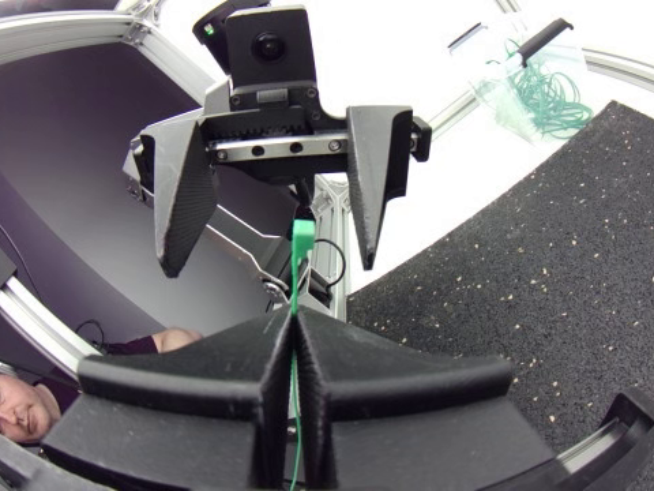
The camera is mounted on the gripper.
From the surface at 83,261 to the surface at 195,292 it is 599 millimeters.
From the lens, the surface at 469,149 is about 568 millimeters away.
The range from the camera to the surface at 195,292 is 1477 millimeters.
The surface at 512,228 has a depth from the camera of 357 millimeters.
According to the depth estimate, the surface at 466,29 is 568 millimeters from the camera.
